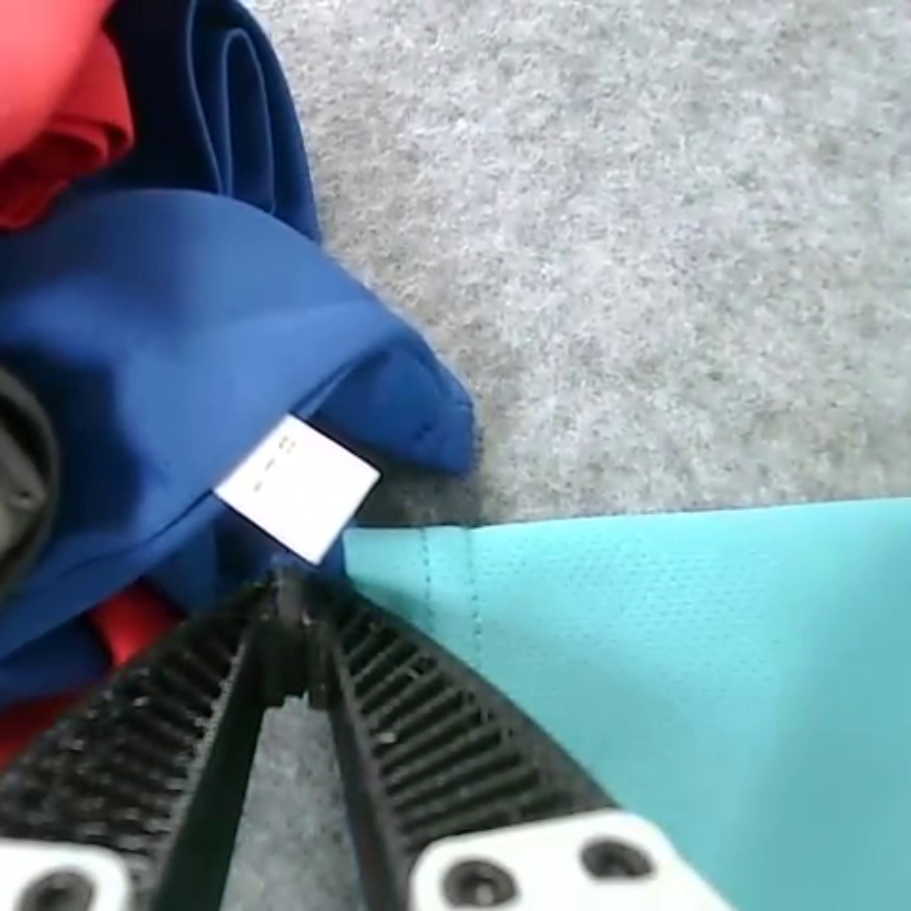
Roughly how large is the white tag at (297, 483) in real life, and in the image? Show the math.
Physical size: about 1.5 cm
Edges: (253, 452), (348, 520)
Size in the image = sqrt((348 - 253)^2 + (520 - 452)^2) = 117 px
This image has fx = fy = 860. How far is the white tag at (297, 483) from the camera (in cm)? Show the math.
Distance from the camera = focal length * physical size / size in the image = 860 * 1.5 / 117 = 11.0 cm
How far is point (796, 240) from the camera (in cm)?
15.8
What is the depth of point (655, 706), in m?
0.123
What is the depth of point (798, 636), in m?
0.123
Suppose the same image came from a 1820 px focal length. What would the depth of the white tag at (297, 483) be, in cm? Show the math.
Distance from the camera = focal length * physical size / size in the image = 1820 * 1.5 / 117 = 23.3 cm
